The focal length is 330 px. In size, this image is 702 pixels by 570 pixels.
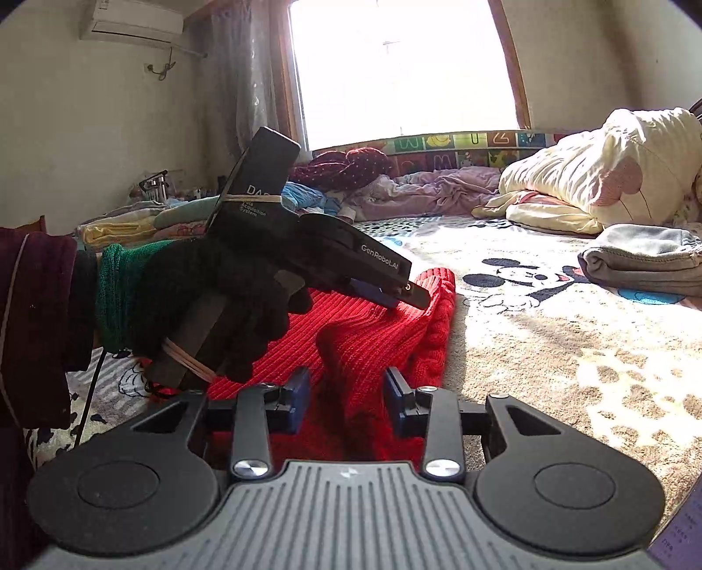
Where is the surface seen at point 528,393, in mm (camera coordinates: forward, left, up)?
(203, -131, -70)

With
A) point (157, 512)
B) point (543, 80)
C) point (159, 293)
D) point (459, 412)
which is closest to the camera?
point (157, 512)

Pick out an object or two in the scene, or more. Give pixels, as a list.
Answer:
- sweater (377, 333)

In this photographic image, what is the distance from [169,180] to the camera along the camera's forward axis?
1.831 metres

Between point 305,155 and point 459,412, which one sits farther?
point 305,155

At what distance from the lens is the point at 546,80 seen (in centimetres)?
121.0

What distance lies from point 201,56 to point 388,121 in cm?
168.9

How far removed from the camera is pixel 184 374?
0.547 ft

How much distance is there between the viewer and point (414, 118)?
1.620 m

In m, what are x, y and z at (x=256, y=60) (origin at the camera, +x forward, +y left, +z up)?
(1.675, 0.590, 1.540)

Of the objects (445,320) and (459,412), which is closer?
(459,412)

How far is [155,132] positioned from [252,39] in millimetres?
902

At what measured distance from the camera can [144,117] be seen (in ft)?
5.372

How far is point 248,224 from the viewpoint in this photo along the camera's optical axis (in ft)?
0.570

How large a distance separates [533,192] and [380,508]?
1.110 metres

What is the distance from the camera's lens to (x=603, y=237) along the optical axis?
0.429m

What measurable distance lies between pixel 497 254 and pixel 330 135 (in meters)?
1.617

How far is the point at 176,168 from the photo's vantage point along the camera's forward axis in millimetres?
1933
